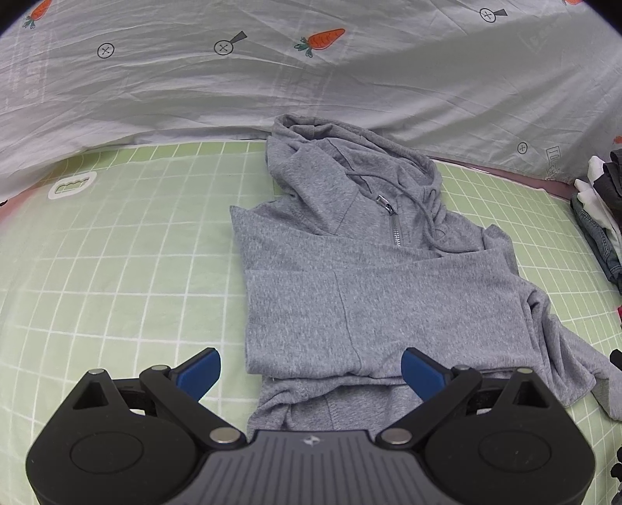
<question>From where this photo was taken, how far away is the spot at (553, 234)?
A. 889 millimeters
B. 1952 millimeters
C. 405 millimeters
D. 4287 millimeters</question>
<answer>C</answer>
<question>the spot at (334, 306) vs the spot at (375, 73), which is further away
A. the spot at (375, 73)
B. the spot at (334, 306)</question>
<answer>A</answer>
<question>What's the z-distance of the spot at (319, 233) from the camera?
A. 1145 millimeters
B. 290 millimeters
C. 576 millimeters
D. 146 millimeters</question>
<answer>B</answer>
